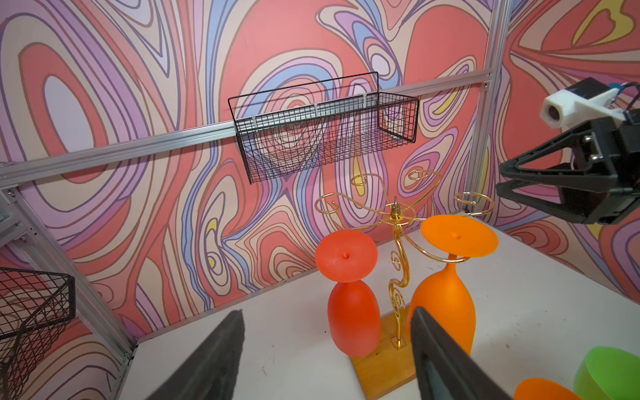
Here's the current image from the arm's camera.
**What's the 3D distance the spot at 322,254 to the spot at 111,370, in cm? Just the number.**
68.1

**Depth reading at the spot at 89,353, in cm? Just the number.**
51.1

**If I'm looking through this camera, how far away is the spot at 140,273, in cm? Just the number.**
56.4

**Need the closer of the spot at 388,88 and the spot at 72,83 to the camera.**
spot at 72,83

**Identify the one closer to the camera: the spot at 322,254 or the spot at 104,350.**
spot at 322,254

